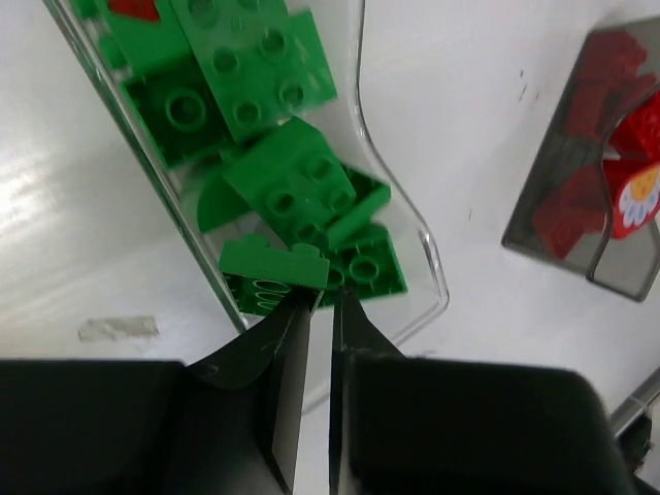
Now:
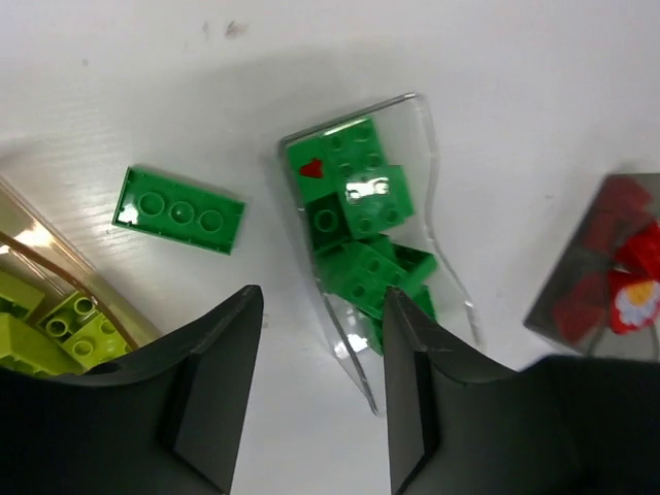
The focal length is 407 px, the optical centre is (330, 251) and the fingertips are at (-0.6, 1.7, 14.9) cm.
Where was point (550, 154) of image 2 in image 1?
[518, 12]
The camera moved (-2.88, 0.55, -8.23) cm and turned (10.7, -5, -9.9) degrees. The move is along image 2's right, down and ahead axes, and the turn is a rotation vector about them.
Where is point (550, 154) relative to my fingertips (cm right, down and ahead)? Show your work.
Match in image 1: (518, 12)
Lens distortion: small
Without the rotation = (518, 12) rotated by (-10.7, 5, 9.9) degrees = (577, 133)
Parallax in x = 577 - 550 = 27 px
Pixels from centre = 577 - 330 = 247 px
Depth = (focal length · move right - pixels from centre · move ahead) / parallax = (407 · (-2.88) - 247 · (-8.23)) / 27 = (-1172.16 - (-2032.81)) / 27 = 860.65 / 27 = 31.9 cm
Right of the camera ≈ 17.5 cm
Down from the camera ≈ -7.7 cm
Offset = (right, down, depth) - fingertips = (17.5, -7.7, 31.9) - (-0.6, 1.7, 14.9) = (18.1, -9.4, 17.0) cm
Between the fingers? no
